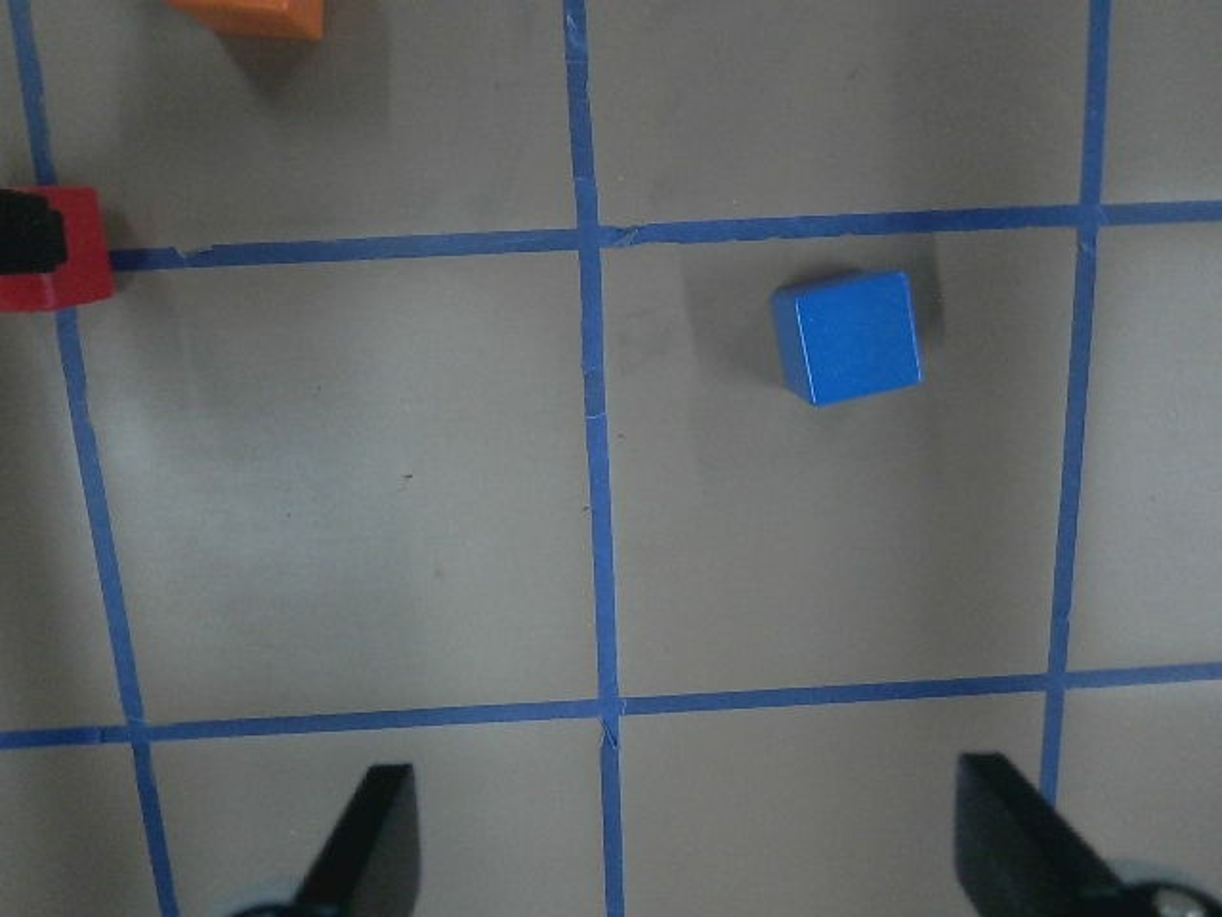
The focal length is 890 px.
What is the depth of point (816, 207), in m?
0.416
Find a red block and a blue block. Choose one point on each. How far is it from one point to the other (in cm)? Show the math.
Red block: pixel (83, 281), depth: about 38.1 cm
Blue block: pixel (846, 329), depth: about 37.9 cm
Difference in the image plane: about 32.8 cm
Depth difference = 38.1 - 37.9 = 0.2 cm
Total distance = sqrt(difference in the image plane^2 + depth difference^2) = sqrt(32.8^2 + 0.2^2) = 32.8 cm
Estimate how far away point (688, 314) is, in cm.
42.4
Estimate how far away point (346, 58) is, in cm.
39.5
